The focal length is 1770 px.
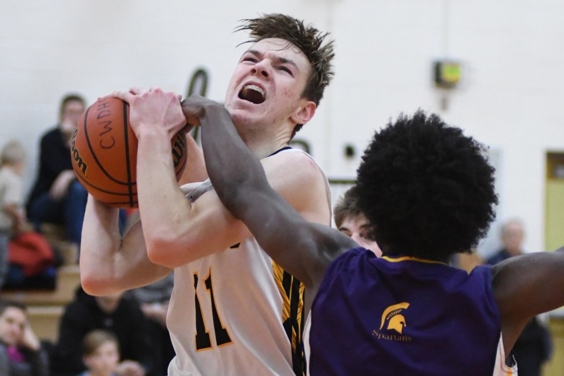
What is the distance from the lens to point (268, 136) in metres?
6.64

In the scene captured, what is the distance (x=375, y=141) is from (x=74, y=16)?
1385 cm

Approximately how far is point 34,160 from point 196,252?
40.9 ft

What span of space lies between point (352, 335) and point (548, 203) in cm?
1767

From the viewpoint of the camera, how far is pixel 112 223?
646cm

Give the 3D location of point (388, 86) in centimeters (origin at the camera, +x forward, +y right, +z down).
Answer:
(2075, 124, -119)

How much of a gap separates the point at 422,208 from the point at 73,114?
1277cm

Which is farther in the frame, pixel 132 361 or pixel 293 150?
pixel 132 361

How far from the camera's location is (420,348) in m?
4.42

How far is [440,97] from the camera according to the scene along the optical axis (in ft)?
69.6

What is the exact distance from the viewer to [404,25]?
20.9 metres

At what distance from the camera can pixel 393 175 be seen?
4695mm

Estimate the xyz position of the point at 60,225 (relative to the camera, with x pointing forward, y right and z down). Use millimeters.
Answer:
(17297, -2161, 364)

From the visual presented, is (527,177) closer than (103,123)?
No

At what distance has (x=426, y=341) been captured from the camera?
174 inches

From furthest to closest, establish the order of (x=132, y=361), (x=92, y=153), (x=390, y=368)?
(x=132, y=361) > (x=92, y=153) > (x=390, y=368)

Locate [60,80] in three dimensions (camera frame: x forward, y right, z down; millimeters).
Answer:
(18375, -2295, -1113)

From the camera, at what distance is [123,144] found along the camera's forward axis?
6.11m

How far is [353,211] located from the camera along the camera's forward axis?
7695 mm

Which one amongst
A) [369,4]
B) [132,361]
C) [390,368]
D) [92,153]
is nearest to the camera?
[390,368]

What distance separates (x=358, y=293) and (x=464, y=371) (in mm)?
362

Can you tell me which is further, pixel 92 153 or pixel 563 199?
pixel 563 199

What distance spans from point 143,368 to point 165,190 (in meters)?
8.21
